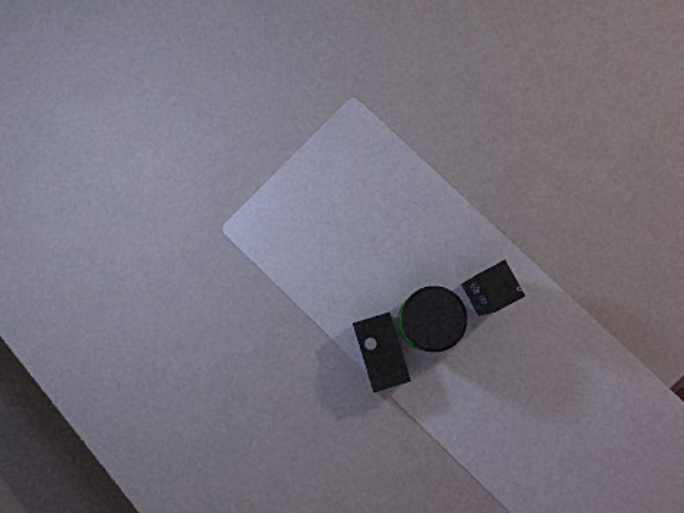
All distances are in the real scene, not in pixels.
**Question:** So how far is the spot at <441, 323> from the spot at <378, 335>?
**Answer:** 9.3 cm

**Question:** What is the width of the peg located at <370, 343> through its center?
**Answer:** 1.4 cm

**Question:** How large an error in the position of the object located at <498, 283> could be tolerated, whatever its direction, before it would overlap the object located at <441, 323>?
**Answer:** 2.5 cm

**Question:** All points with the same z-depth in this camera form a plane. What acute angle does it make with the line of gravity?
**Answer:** 83 degrees

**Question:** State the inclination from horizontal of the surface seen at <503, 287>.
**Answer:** 0 degrees

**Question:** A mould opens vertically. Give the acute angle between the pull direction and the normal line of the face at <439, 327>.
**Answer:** 0 degrees

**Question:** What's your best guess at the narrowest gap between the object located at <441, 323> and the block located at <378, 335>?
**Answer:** 0.6 cm

